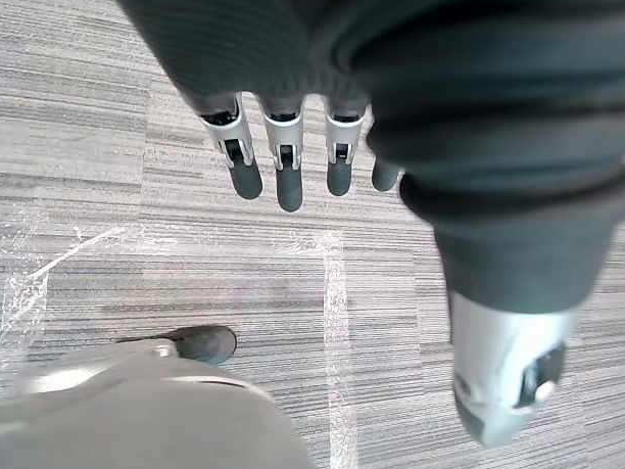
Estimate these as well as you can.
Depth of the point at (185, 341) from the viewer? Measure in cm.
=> 46.1
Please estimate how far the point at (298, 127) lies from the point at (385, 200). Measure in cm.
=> 54.5
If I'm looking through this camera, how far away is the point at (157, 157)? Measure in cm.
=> 54.2
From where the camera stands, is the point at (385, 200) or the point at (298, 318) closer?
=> point at (298, 318)
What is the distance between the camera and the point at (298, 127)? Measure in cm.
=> 14.1
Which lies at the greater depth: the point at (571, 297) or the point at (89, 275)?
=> point at (89, 275)
